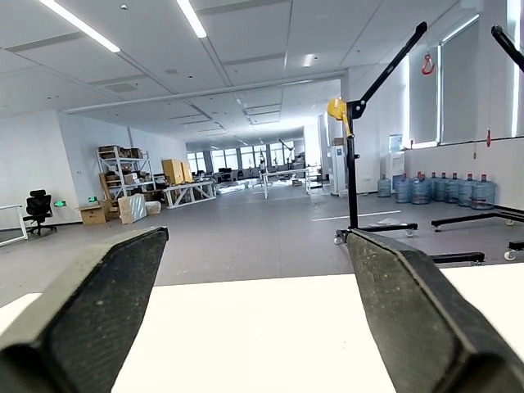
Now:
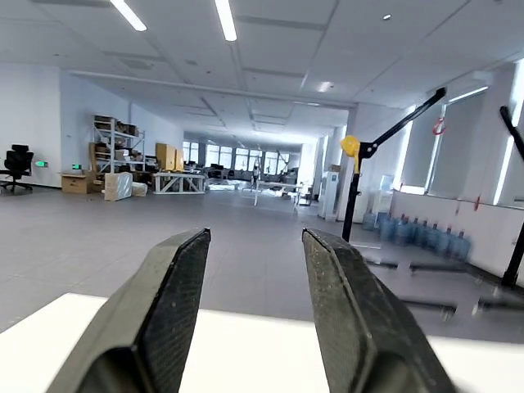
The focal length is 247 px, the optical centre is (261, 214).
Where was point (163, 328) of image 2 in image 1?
on the gripper
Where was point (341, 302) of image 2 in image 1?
on the gripper
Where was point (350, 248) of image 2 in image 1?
on the gripper
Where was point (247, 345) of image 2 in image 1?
[195, 302]
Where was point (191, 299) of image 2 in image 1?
on the gripper
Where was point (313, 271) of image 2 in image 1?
on the gripper
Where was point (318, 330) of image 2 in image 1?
on the gripper
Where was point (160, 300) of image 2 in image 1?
on the gripper
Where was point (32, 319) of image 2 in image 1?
out of view
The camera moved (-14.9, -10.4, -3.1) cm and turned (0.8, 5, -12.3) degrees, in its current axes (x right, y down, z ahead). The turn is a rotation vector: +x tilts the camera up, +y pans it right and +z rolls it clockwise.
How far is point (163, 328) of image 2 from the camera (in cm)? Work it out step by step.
Same point in image 1: it moves with the camera, so can't triangulate
Depth by eye: about 6.1 cm
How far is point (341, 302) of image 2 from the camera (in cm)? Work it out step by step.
Same point in image 1: it moves with the camera, so can't triangulate
Depth by eye: about 6.4 cm
